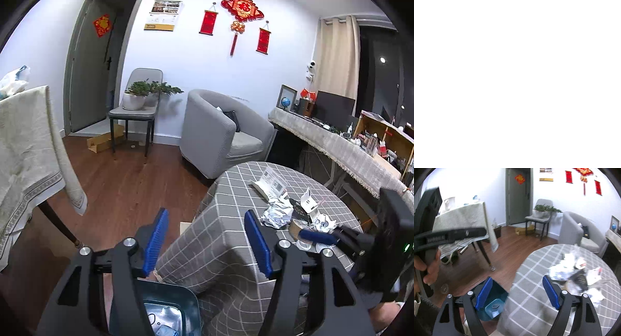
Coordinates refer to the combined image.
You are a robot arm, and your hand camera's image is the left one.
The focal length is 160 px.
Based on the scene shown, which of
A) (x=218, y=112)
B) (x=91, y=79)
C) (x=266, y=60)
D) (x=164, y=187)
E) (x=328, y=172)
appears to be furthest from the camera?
(x=91, y=79)

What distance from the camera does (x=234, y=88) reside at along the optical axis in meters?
1.504

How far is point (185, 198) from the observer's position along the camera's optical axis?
1056mm

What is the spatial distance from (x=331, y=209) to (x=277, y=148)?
4.573 ft

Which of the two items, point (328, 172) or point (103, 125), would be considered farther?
point (103, 125)

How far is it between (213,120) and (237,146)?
0.875ft

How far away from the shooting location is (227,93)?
1529mm

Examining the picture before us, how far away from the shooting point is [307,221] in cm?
27.2

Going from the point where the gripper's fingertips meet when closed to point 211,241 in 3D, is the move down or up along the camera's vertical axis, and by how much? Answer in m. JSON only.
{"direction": "down", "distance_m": 0.094}

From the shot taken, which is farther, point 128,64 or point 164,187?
point 128,64

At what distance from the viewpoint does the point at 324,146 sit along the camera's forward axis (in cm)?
94.7

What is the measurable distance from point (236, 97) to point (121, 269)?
1.760 metres

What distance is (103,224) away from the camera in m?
0.705

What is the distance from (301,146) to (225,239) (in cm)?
183.4

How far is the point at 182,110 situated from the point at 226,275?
158.9 centimetres

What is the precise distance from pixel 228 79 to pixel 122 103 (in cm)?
108.6

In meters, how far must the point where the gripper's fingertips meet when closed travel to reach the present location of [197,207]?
0.898

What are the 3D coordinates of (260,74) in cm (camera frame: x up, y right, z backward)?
(106.7, 59.7, -142.7)

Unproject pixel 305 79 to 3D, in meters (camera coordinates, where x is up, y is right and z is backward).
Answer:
(1.156, 1.252, -1.451)

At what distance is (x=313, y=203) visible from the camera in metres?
0.331

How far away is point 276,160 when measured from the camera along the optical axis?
1717mm

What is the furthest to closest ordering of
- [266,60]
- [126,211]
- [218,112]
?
[266,60] > [218,112] > [126,211]

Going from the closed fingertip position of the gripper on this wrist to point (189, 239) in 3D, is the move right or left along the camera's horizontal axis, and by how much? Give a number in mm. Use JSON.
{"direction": "left", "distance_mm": 35}

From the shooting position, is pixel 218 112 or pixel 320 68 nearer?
pixel 218 112

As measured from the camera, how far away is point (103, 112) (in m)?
2.091

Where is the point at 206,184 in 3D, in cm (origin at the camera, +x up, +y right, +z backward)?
(-10.4, 0.7, -124.2)

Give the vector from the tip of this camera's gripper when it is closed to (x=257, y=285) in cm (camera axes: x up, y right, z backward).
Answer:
(-12.7, 7.4, -4.3)
